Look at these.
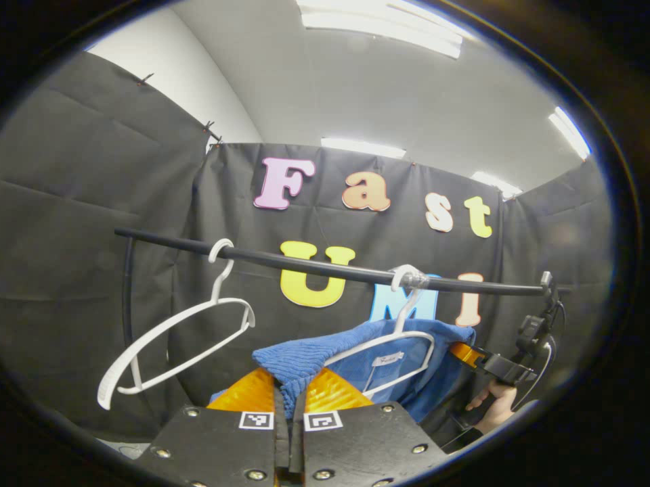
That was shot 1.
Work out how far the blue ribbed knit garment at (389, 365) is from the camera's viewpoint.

The estimated depth of the blue ribbed knit garment at (389, 365) from the camera is 10.7 inches.

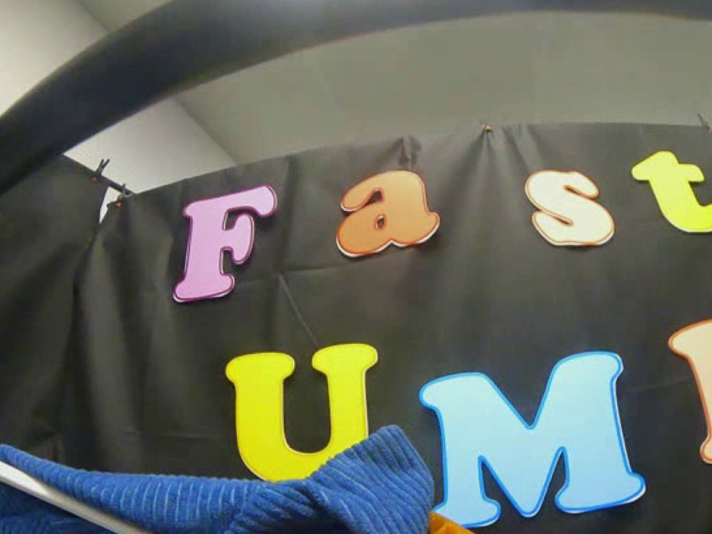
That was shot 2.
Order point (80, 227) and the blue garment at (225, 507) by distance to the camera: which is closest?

From the camera's viewpoint, the closer of point (80, 227) and the blue garment at (225, 507) is the blue garment at (225, 507).

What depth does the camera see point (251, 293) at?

The distance between the lens and point (251, 293) is 38.3 inches.

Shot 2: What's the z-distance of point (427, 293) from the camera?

The camera sees point (427, 293) at a depth of 33.8 inches.

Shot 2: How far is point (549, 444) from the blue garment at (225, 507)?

The distance separating point (549, 444) and the blue garment at (225, 507) is roughly 26.2 inches.

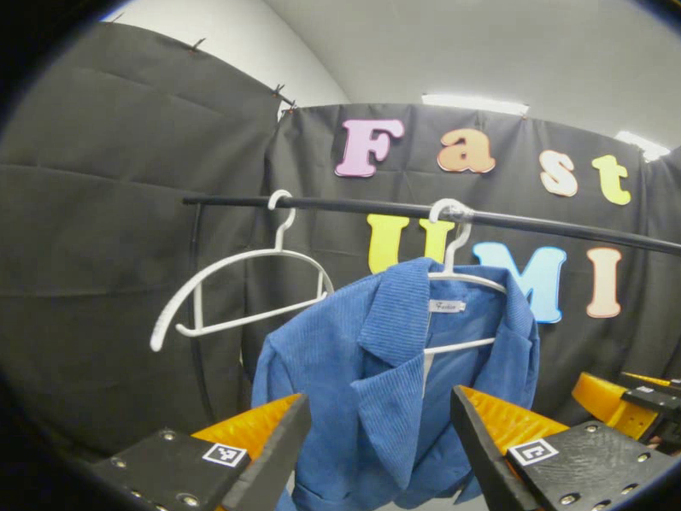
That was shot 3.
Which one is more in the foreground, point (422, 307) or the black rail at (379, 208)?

Comparing point (422, 307) with the black rail at (379, 208), the nearer to the camera is point (422, 307).

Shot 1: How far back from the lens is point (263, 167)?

The distance from the camera to point (263, 167) is 43.0 inches.

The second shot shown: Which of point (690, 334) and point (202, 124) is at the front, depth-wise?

Between point (690, 334) and point (202, 124), the lens is nearest to point (690, 334).

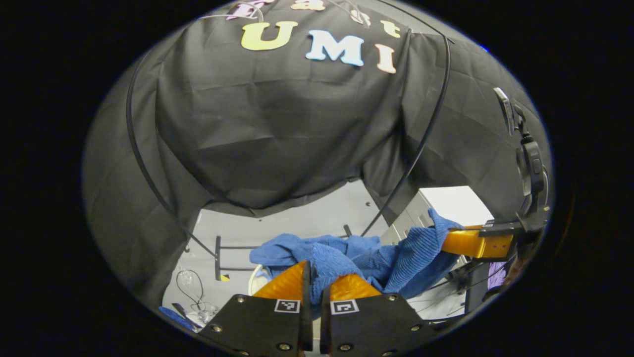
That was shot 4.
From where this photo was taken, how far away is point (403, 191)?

The camera is separated from point (403, 191) by 44.0 inches.

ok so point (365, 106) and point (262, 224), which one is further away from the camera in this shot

Seen from the camera, of point (365, 106) and point (262, 224) the further one is point (262, 224).

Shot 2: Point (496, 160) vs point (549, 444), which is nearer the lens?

Between point (496, 160) and point (549, 444), the lens is nearest to point (549, 444).

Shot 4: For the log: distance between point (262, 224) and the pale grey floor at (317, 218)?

The vector from point (262, 224) to the pale grey floor at (317, 218) has a length of 15.2 inches.

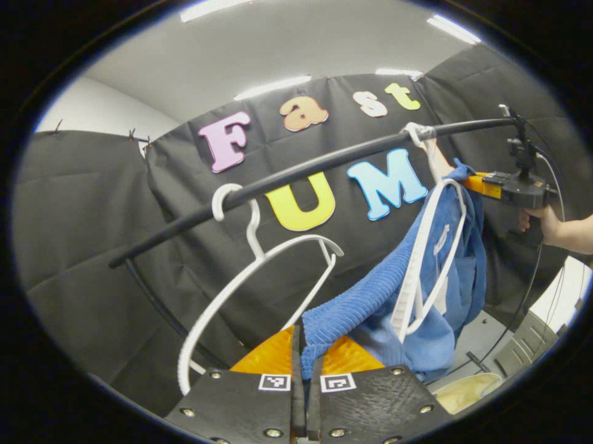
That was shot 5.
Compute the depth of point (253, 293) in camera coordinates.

Point (253, 293) lies at roughly 32.6 inches from the camera.

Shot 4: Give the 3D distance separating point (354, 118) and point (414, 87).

The direct distance between point (354, 118) and point (414, 87) works out to 22.9 inches.

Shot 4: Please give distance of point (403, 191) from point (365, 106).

From point (403, 191) to point (365, 106) it is 30.3 inches.

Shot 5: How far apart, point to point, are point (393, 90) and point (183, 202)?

Point (393, 90) and point (183, 202) are 57.0 inches apart.

